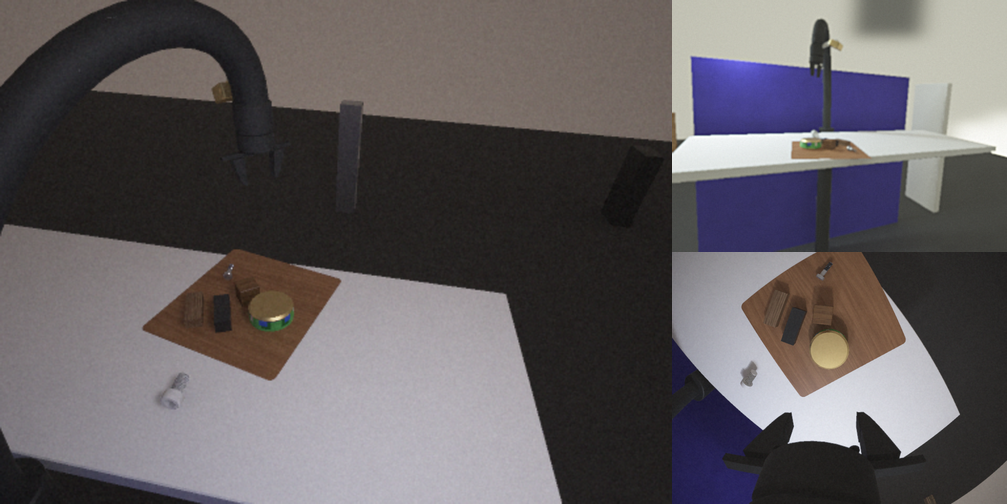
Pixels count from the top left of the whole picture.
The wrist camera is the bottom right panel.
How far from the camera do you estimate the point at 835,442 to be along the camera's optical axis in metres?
0.50

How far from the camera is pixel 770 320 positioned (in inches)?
13.19

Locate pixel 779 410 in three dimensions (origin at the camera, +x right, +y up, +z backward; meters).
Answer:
(-0.165, -0.089, -0.449)

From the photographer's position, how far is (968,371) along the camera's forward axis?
4.304 feet

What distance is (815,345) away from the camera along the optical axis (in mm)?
349

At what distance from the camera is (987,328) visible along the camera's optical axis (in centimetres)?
114.9

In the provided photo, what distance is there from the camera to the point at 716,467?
40.3 cm

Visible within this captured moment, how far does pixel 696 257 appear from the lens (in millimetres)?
264

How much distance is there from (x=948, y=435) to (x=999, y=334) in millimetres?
1243

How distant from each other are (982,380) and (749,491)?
2.07 meters

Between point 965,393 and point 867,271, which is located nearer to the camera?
point 867,271

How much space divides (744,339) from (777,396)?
16.8cm

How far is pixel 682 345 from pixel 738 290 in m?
0.26

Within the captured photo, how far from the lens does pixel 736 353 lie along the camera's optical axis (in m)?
0.38

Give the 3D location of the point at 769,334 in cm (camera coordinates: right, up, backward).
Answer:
(-16.4, 10.0, -36.8)

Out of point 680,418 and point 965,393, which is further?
point 965,393

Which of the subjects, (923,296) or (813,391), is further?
(923,296)

